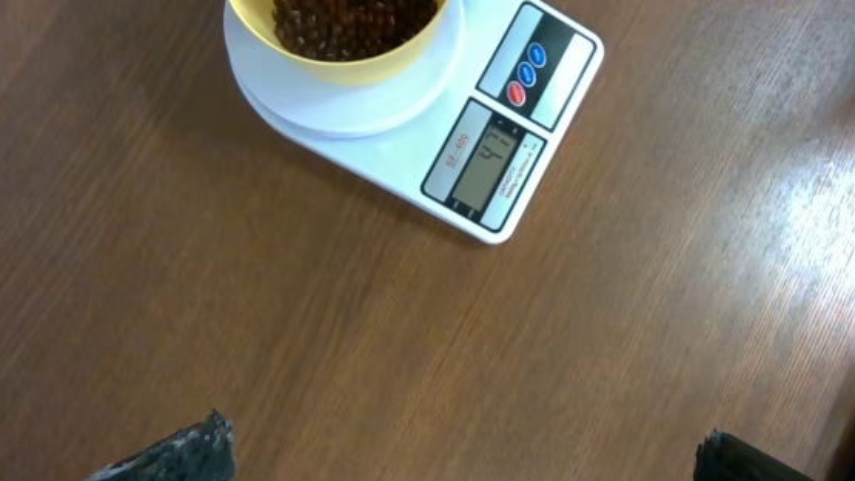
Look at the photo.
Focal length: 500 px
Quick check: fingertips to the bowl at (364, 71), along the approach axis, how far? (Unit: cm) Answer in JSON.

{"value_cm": 20.5}

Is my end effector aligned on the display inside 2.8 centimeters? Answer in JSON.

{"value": true}

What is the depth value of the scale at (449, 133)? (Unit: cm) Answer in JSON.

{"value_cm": 30.5}

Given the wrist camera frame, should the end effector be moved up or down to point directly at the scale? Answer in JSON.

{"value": "up"}

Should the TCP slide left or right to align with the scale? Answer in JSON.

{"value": "left"}

